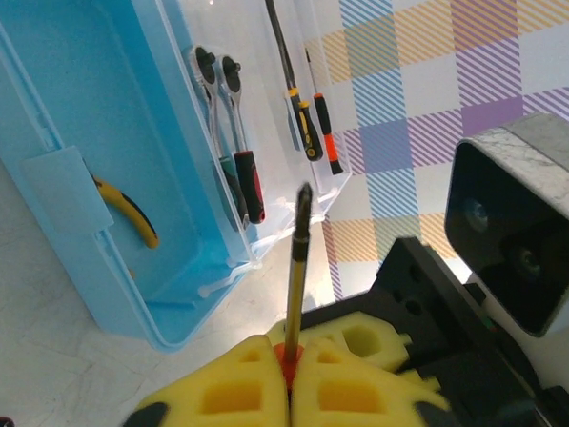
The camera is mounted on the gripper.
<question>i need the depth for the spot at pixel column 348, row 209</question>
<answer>748 millimeters</answer>
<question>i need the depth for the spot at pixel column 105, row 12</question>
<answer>316 millimeters</answer>
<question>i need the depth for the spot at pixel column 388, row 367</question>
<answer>117 millimeters</answer>
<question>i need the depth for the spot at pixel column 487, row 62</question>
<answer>587 millimeters</answer>
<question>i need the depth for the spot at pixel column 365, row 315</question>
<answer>126 millimeters</answer>
